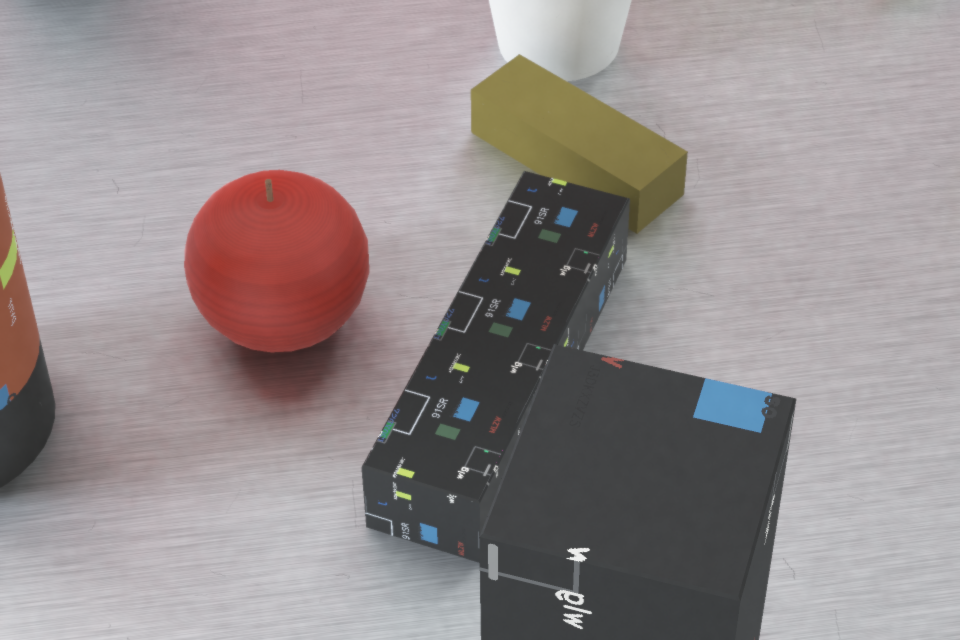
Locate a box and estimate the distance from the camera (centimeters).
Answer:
[493, 361], 81.7 centimeters

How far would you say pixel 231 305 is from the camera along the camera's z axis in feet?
2.730

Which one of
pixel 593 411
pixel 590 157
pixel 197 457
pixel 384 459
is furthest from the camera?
pixel 590 157

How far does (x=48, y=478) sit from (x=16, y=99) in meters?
0.228

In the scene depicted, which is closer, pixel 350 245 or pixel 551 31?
pixel 350 245

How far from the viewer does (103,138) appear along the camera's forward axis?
962 millimetres

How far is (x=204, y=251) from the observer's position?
834mm

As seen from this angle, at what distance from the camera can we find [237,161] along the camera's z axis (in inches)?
37.44

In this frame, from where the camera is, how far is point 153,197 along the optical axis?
0.936 m

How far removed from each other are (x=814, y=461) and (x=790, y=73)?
23.2 cm

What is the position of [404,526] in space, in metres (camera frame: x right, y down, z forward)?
(-0.029, 0.078, 0.801)

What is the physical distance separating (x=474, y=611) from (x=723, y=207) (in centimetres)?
23.9

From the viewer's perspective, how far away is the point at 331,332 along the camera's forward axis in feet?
2.799

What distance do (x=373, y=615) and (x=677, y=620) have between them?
257mm

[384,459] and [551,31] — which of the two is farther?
[551,31]

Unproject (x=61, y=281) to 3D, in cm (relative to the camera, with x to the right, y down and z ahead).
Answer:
(-17.8, -1.6, 90.2)

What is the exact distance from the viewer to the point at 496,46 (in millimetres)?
1003

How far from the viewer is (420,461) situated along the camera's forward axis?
0.784 metres
